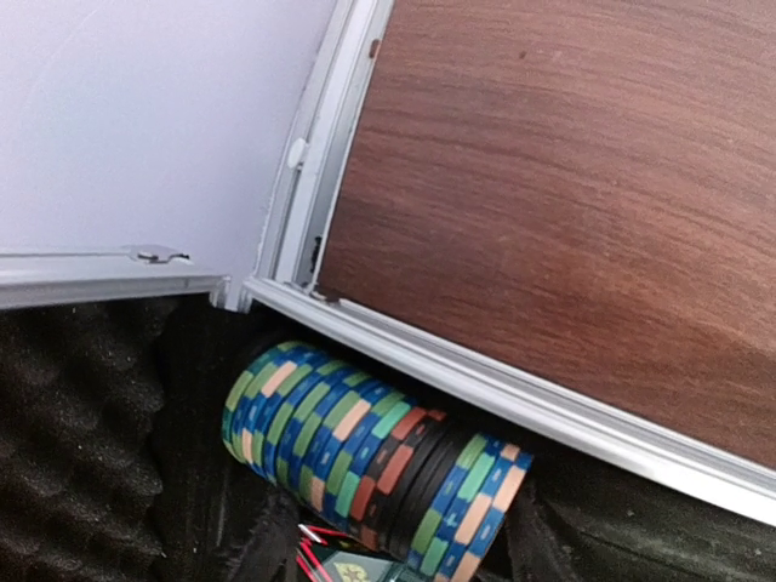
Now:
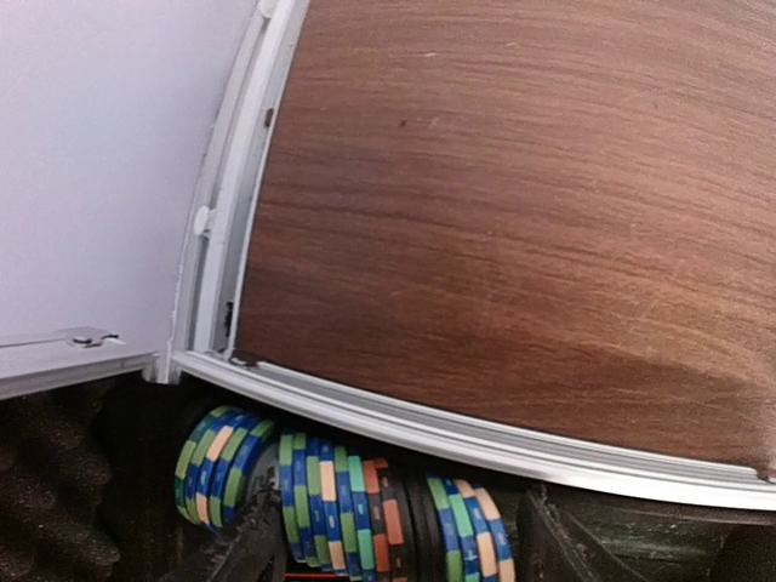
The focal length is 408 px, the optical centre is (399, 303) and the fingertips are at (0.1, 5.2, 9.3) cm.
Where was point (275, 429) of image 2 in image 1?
[344, 370]
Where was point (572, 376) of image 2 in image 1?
[687, 360]
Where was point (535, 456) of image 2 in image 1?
[627, 441]
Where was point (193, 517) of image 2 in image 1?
[238, 454]
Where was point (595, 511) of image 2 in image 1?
[684, 519]
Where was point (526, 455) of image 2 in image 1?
[618, 438]
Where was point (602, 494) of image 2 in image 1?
[699, 501]
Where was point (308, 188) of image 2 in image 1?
[414, 117]
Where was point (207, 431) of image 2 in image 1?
[269, 364]
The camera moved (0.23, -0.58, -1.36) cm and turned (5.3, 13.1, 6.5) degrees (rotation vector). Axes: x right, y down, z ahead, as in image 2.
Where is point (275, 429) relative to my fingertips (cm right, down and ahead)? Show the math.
Match in image 1: (344, 370)
Lens distortion: too large to triangulate
Depth ≈ 10.1 cm
Right of the camera ≈ -3.3 cm
Down from the camera ≈ 3.3 cm
From the fingertips = (right, down, depth) − fingertips = (-3.3, 3.3, 10.1) − (0.1, 5.2, 9.3) = (-3.4, -1.9, 0.8) cm
Would closing now pinch that exact spot? maybe
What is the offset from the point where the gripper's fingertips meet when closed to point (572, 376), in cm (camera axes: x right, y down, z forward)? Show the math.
Match in image 1: (687, 360)
Lens distortion: too large to triangulate
Depth ≈ 11.3 cm
Right of the camera ≈ 5.2 cm
Down from the camera ≈ 2.2 cm
From the fingertips = (right, down, depth) − fingertips = (5.2, 2.2, 11.3) − (0.1, 5.2, 9.3) = (5.1, -3.0, 2.0) cm
Would closing now pinch that exact spot? no
